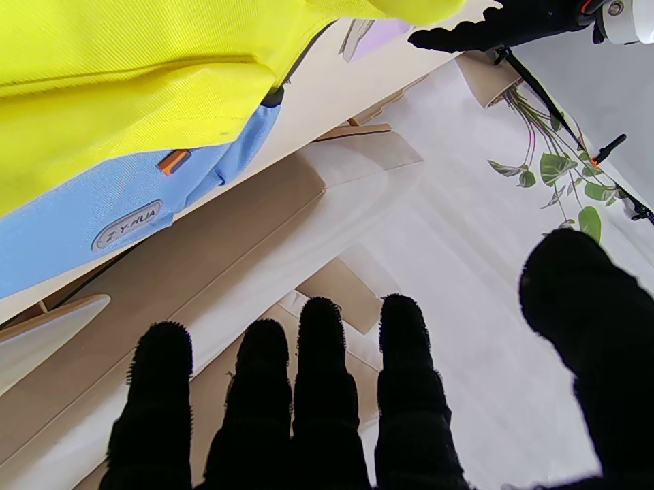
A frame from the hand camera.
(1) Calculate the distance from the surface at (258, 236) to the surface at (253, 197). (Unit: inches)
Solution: 2.6 inches.
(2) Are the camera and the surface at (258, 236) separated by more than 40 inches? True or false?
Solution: False.
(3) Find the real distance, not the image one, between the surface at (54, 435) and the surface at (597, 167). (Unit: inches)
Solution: 46.8 inches.
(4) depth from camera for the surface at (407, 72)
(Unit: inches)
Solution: 23.5 inches.
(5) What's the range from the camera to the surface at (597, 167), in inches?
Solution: 36.0 inches.
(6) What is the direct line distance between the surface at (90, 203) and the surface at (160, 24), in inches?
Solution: 5.0 inches.
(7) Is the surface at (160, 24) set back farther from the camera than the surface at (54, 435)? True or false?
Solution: False.
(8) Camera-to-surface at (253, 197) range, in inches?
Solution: 22.8 inches.
